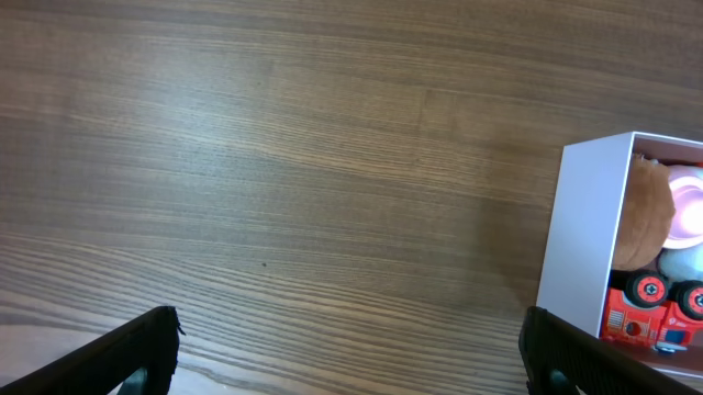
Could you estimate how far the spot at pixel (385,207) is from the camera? Approx. 14.8 in
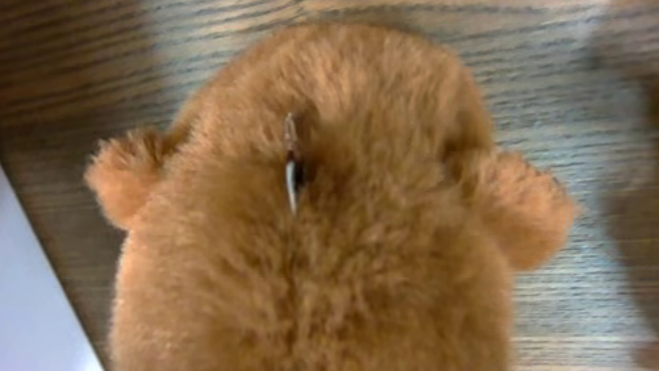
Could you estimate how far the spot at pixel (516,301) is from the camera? Approx. 5.1 in
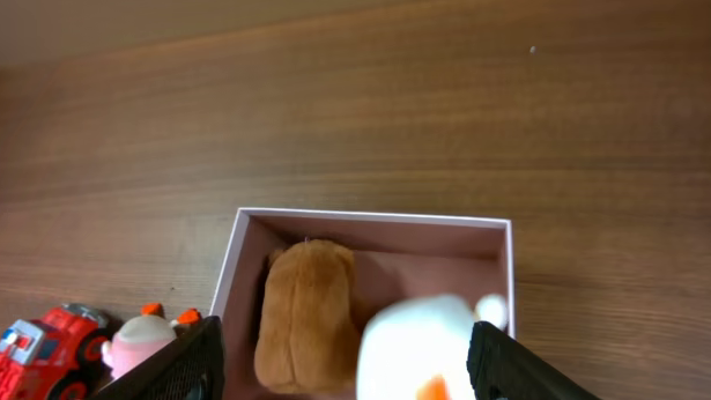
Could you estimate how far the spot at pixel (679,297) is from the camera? Approx. 10.5 in
